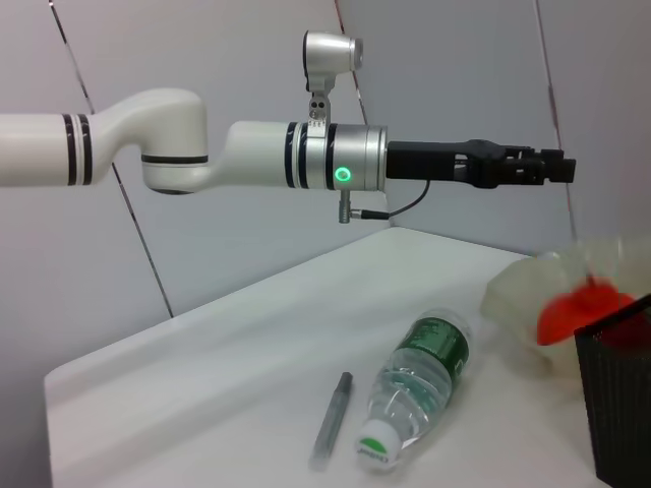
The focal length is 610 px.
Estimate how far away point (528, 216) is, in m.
0.773
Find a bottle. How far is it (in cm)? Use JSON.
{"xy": [417, 381], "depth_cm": 49.4}
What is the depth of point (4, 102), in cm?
80.0
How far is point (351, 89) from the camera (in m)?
1.007
